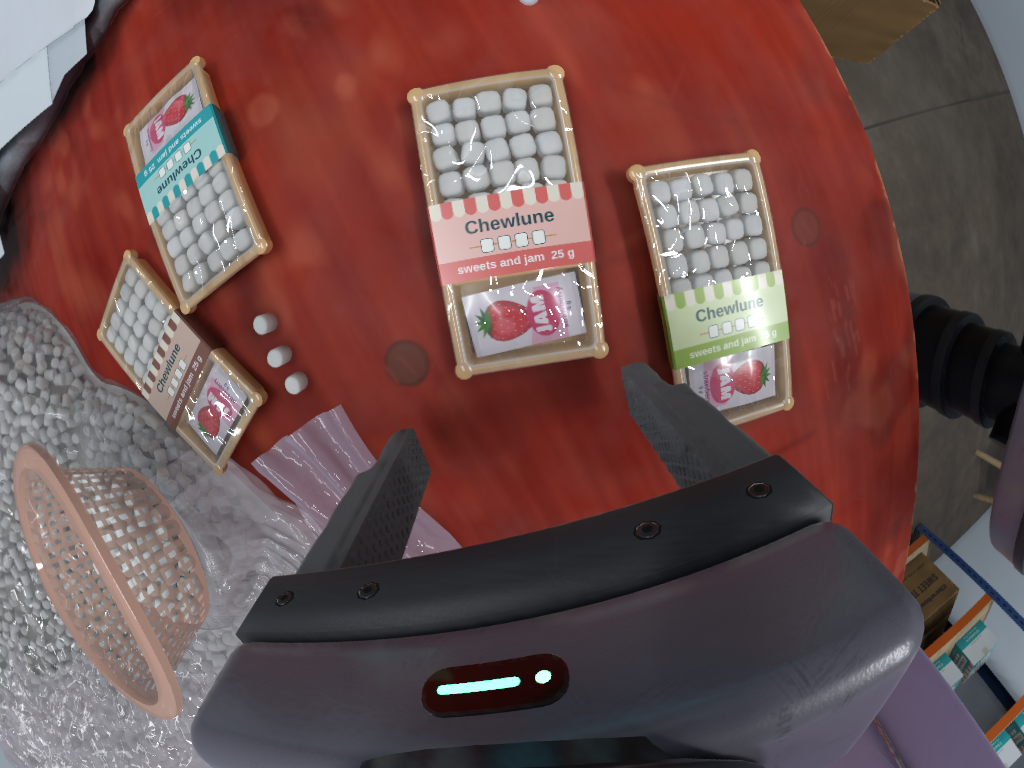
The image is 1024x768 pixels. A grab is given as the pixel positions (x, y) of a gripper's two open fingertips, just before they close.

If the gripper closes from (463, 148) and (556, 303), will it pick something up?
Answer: No

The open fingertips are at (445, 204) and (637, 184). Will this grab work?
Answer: No

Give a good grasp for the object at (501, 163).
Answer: [[413, 237], [605, 206]]

